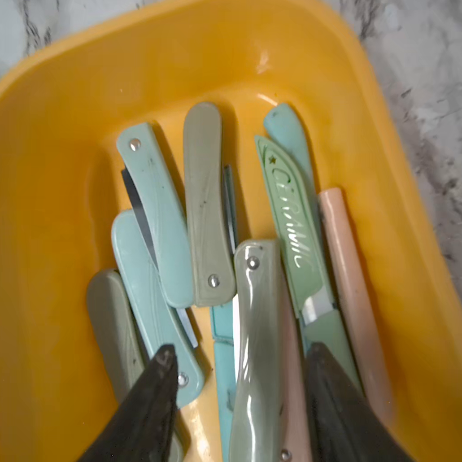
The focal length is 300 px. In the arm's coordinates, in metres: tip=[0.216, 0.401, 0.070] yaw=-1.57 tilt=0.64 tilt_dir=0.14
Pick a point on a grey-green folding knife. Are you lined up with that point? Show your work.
Grey-green folding knife: at (255, 320)
Going straight down, the gripper lands at: (245, 327)
Offset right in the picture ≈ 0.005 m
Offset up in the picture ≈ 0.003 m
Picture right, in the arm's axes = (cos(yaw), sin(yaw)) = (cos(-1.57), sin(-1.57)) = (0.001, -1.000)
Picture up, in the arm's axes = (-sin(yaw), cos(yaw)) = (1.000, 0.001)
Move = offset right × picture right + offset up × picture up = 0.005 × (0.001, -1.000) + 0.003 × (1.000, 0.001) = (0.003, -0.005) m
Target = tip + move = (0.216, 0.401) + (0.003, -0.005) = (0.219, 0.396) m
Length of the move = √(0.003² + (-0.005)²) = 0.006 m
Lined up (within 0.02 m)? 0.006 < 0.02, so yes
